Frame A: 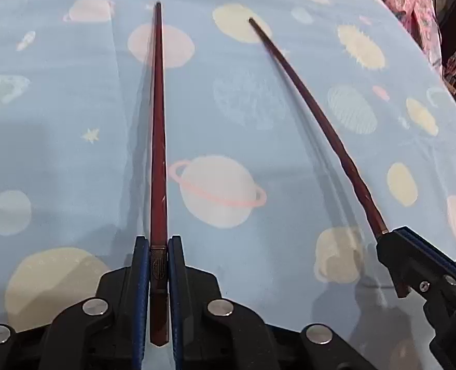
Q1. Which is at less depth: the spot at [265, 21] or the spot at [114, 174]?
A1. The spot at [114, 174]

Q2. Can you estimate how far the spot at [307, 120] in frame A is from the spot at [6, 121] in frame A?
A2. ~7.5 in

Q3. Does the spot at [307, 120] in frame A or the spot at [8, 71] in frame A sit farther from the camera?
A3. The spot at [307, 120] in frame A

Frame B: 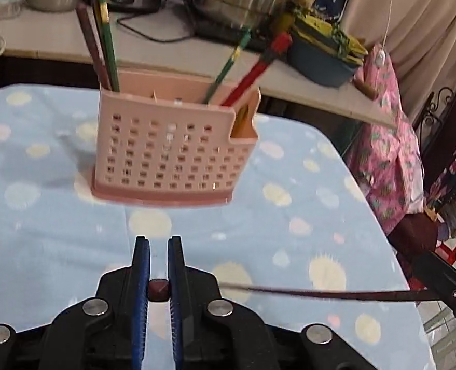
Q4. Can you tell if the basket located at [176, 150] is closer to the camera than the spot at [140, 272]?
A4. No

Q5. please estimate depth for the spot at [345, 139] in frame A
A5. ~8.6 in

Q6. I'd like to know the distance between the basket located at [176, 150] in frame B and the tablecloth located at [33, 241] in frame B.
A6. ~7.2 in

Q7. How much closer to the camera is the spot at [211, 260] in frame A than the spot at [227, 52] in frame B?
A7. 24.5 in

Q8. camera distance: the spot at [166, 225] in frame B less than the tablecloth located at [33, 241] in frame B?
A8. No

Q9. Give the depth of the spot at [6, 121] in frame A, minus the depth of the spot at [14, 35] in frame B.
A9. -14.5 in

